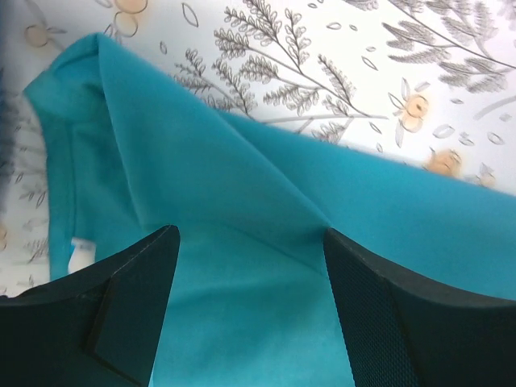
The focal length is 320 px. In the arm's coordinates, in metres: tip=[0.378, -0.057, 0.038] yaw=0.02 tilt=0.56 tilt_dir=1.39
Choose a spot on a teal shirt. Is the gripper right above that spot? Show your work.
Teal shirt: pixel (143, 159)
Going straight down, the gripper lands at: (247, 229)
Gap right in the picture ≈ -0.046 m
Gap up in the picture ≈ 0.035 m
Picture right, in the arm's axes = (cos(yaw), sin(yaw)) = (cos(0.02), sin(0.02)) = (1.000, 0.020)
Picture up, in the arm's axes = (-sin(yaw), cos(yaw)) = (-0.020, 1.000)
Move = gap right × picture right + gap up × picture up = -0.046 × (1.000, 0.020) + 0.035 × (-0.020, 1.000) = (-0.047, 0.034) m
Target = tip + move = (0.378, -0.057) + (-0.047, 0.034) = (0.331, -0.023) m
Length of the move = √((-0.047)² + 0.034²) = 0.058 m
Lined up (within 0.02 m)? 0.058 ≥ 0.02, so no
